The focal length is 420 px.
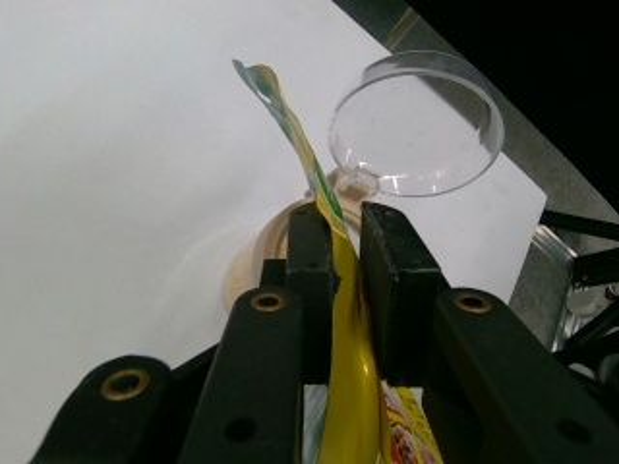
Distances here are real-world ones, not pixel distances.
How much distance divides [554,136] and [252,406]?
1.50 meters

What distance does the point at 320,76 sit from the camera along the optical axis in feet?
1.23

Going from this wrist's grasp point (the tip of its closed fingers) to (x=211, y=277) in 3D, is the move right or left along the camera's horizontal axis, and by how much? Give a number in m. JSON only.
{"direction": "left", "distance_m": 0.076}

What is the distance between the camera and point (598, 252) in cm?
143.6

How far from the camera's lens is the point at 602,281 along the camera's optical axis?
4.604 ft

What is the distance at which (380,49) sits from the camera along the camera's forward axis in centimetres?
41.4

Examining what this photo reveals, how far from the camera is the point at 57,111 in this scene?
0.913 ft

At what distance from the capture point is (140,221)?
0.28 metres

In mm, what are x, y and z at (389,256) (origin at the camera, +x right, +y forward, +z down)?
(16, 86, 5)

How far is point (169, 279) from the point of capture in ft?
0.92

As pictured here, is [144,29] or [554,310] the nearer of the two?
[144,29]

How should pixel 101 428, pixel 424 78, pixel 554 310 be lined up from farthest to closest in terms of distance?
pixel 554 310
pixel 424 78
pixel 101 428

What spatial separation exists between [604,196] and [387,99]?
150.5cm

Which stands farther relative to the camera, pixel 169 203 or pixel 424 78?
pixel 169 203

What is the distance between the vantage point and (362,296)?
10.0 cm

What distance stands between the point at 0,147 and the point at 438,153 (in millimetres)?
263

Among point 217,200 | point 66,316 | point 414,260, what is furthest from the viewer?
point 217,200

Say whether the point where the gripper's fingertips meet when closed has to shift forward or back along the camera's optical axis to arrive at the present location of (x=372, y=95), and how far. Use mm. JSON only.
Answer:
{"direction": "forward", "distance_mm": 75}

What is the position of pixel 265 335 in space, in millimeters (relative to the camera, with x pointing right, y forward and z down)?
(-7, 65, 16)

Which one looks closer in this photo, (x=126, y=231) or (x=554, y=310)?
(x=126, y=231)

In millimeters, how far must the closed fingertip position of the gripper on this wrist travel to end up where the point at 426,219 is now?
286

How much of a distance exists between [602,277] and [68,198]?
1.60 m

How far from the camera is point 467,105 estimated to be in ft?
0.60

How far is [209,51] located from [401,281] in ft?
1.04

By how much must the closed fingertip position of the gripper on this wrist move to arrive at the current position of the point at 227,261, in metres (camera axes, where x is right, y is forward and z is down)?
(-0.066, 0.186, 0.019)

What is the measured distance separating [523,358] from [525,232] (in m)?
0.41

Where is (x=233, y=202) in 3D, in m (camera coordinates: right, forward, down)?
(-0.057, 0.312, -0.022)
